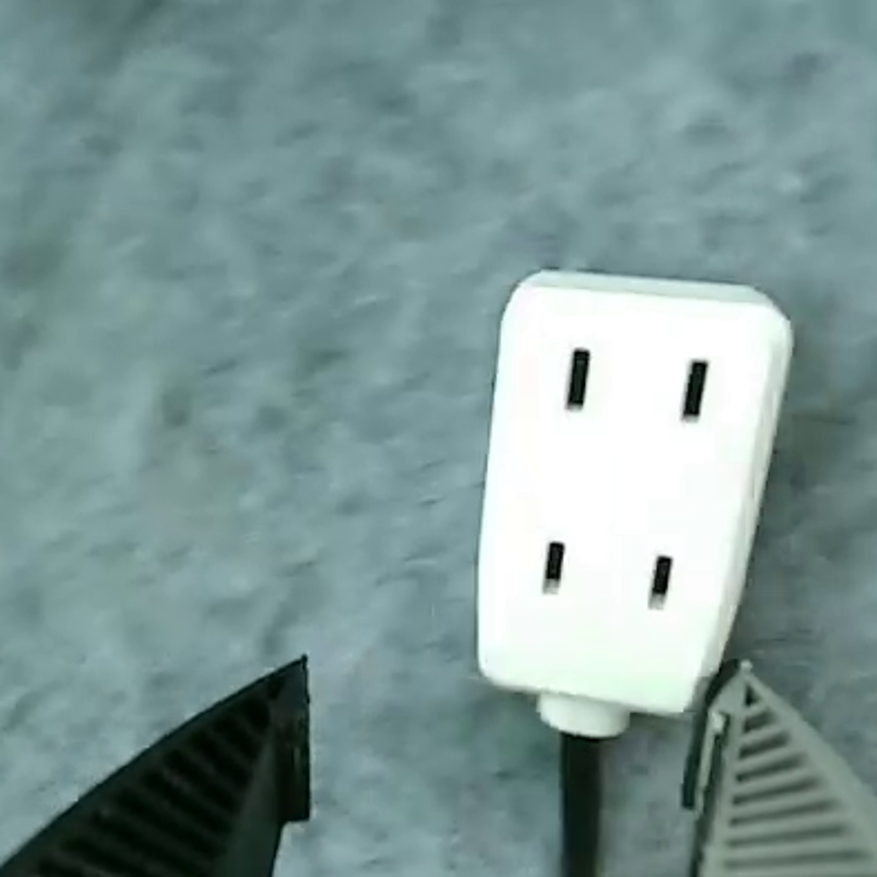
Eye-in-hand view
[request] What size is the plug at (637,399) along its longest edge? Round it.
[reply] 2 inches
[request] Say the depth of the plug at (637,399). Round it.
[reply] 5 inches
